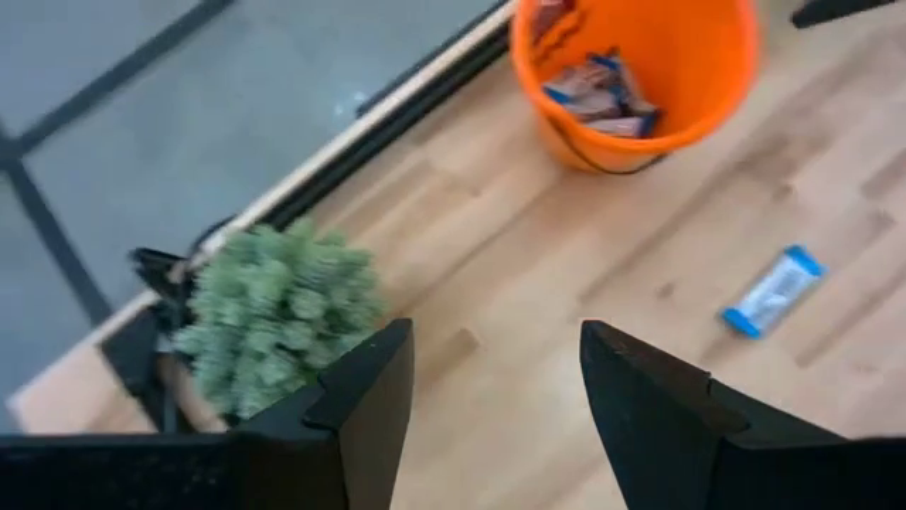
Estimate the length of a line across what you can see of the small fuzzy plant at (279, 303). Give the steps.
Actual span ~ 14.1 cm
Endpoints: (194, 375), (347, 247)
Span in pixels = sqrt((347 - 194)**2 + (375 - 247)**2) = 199 px
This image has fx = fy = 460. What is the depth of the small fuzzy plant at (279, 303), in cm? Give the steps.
Depth = focal length * actual span / span in pixels = 460 * 14.1 / 199 = 32.6 cm
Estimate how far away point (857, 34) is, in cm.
43.9
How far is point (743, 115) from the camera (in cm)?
43.7
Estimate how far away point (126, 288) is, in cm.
133.0
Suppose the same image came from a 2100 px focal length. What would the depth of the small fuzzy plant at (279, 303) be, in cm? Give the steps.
Depth = focal length * actual span / span in pixels = 2100 * 14.1 / 199 = 148.8 cm
